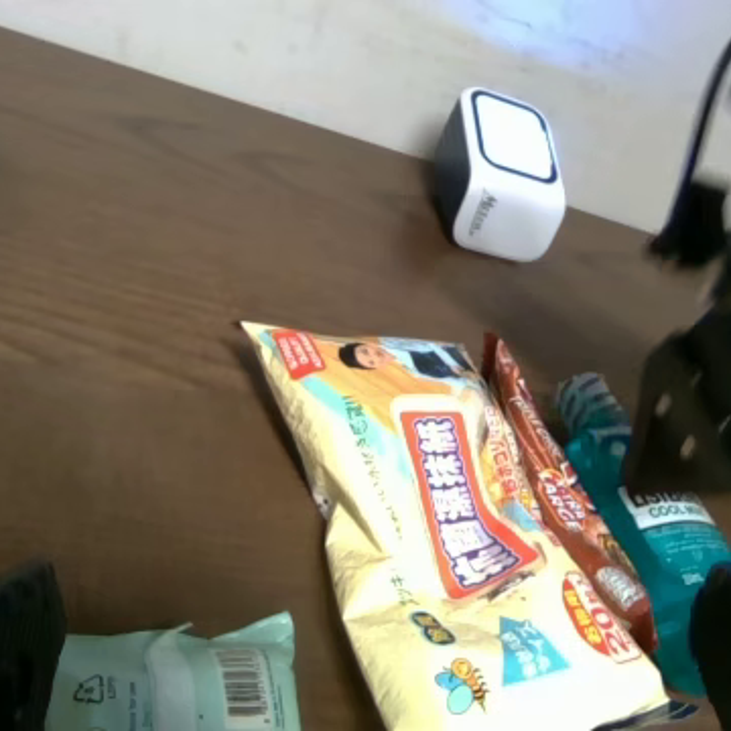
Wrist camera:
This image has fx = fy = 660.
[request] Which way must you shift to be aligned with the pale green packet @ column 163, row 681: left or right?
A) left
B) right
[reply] A
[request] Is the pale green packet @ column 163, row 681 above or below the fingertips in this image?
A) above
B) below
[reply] B
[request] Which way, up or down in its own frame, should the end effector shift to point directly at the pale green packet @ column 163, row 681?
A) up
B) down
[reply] B
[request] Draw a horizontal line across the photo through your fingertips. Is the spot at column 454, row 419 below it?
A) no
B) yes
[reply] A
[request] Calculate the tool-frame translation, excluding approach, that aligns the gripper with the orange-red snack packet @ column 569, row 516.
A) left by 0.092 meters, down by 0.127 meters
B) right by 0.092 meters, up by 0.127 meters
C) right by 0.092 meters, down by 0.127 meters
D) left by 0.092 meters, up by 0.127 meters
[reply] C
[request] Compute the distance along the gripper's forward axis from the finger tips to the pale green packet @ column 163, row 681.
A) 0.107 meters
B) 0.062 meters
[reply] B
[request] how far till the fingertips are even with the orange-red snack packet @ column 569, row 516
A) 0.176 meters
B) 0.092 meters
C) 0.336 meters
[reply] A
